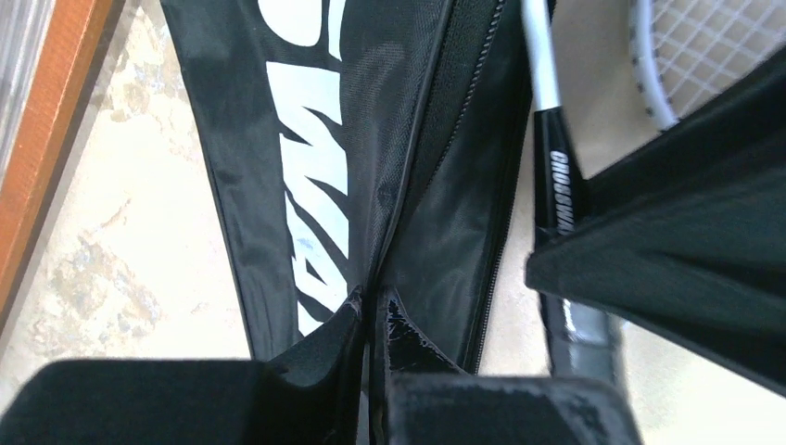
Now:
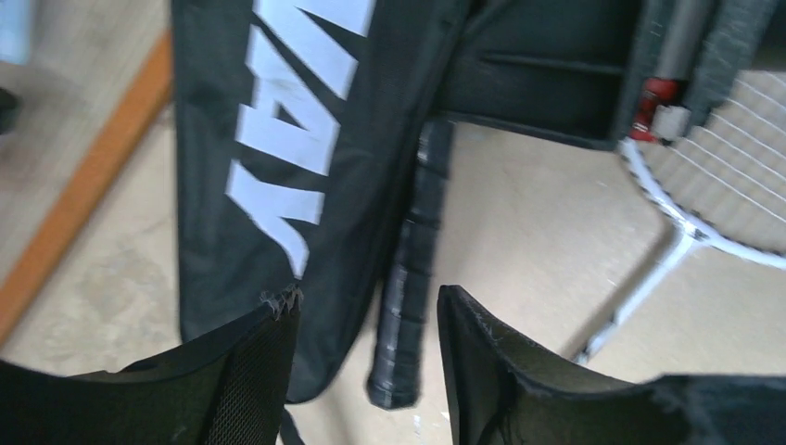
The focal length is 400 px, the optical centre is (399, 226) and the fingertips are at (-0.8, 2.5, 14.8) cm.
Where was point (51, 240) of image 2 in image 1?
[4, 242]
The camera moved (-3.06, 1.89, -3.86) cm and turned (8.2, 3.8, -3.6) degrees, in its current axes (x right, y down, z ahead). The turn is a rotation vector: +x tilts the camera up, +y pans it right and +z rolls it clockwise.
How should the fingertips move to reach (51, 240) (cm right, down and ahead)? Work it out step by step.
Match in image 1: (4, 242)
Lens distortion: small
Without the rotation = (4, 242) rotated by (-8.2, -3.8, 3.6) degrees = (-60, 275)
Shift in x = -60 - 51 = -111 px
Pixels from centre = -60 - 399 = -459 px
Depth = (focal length * move right - pixels from centre * move ahead) / shift = (400 * (-3.06) - (-459) * (-3.86)) / (-111) = (-1224 - 1771.74) / (-111) = -2995.74 / (-111) = 27.0 cm
Right of the camera ≈ -23.8 cm
Down from the camera ≈ 1.0 cm
From the fingertips = (right, down, depth) - fingertips = (-23.8, 1.0, 27.0) - (-0.8, 2.5, 14.8) = (-23.0, -1.5, 12.2) cm
Between the fingers? no
